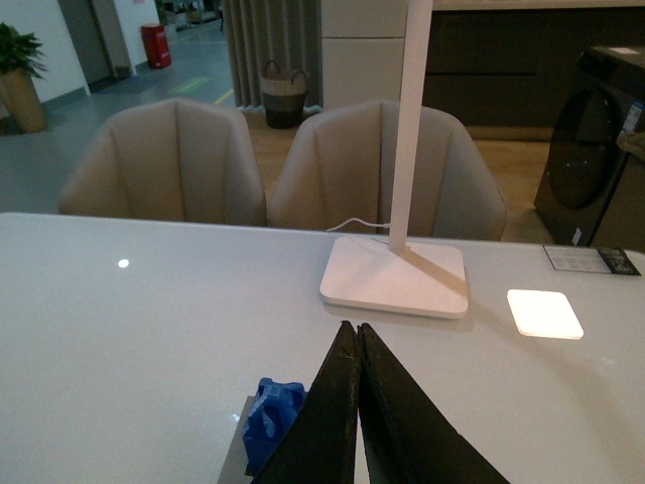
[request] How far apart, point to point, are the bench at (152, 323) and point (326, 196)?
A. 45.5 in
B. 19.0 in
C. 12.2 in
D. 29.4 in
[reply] B
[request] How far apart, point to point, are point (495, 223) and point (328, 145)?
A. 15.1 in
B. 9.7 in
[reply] A
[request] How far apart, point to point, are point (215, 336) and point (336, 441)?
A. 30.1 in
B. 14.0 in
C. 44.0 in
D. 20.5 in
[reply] D
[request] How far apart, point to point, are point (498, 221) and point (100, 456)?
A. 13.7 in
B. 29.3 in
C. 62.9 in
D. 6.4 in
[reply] B
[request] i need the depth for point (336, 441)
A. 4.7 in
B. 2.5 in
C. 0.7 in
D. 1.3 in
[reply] B
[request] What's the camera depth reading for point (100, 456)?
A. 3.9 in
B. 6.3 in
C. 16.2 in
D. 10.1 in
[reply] C
